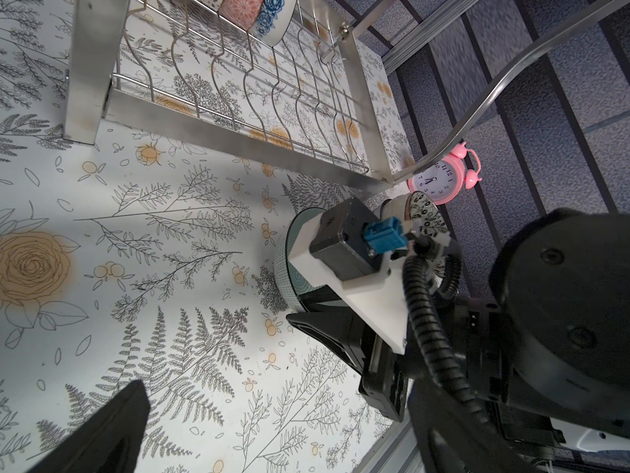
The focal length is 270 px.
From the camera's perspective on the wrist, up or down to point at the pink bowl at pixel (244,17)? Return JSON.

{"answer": "up"}

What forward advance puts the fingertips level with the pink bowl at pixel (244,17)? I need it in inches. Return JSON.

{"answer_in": 11.4}

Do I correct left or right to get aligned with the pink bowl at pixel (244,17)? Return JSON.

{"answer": "left"}

